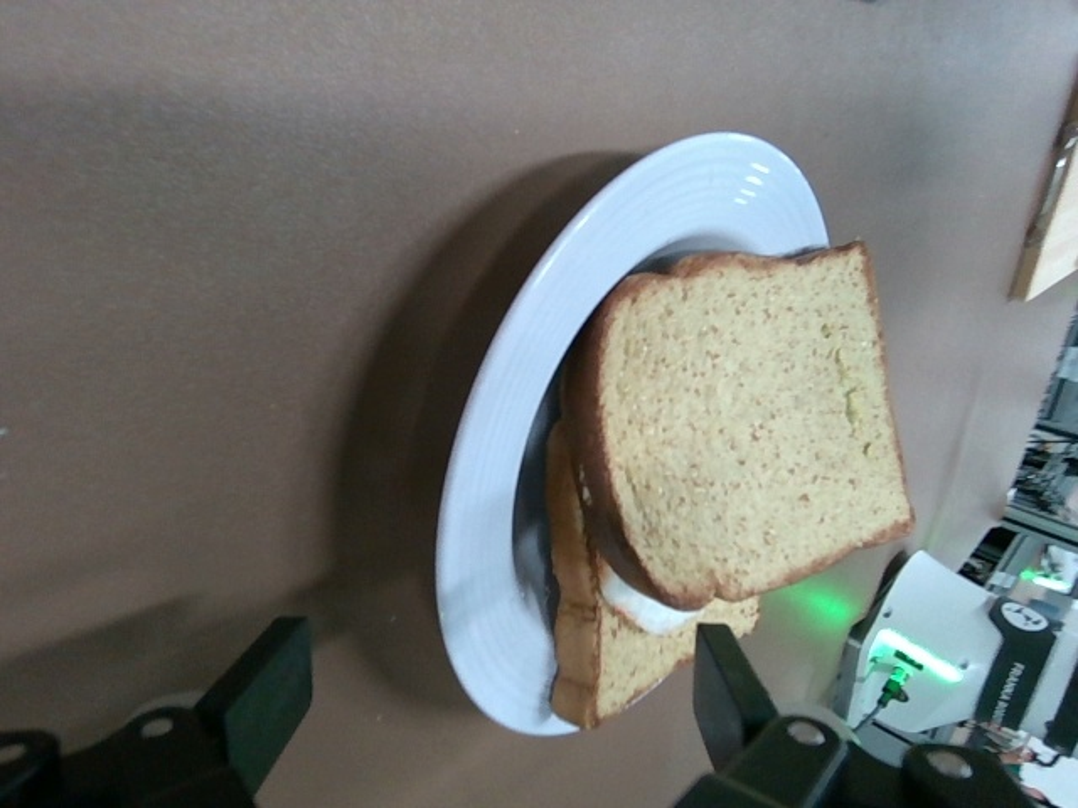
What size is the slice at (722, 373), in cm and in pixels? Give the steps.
Real size ≈ 10.8 cm
Edge pixels: (703, 255), (759, 591)
Size in the image = √((759 - 703)² + (591 - 255)²) = 341 px
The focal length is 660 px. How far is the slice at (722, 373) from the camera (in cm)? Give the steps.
Depth = focal length · real size / size in the image = 660 · 10.8 / 341 = 20.9 cm
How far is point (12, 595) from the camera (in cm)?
13.2
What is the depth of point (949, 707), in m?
0.65
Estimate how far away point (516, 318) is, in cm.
16.0
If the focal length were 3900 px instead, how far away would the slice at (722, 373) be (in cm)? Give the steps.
Depth = focal length · real size / size in the image = 3900 · 10.8 / 341 = 123.5 cm
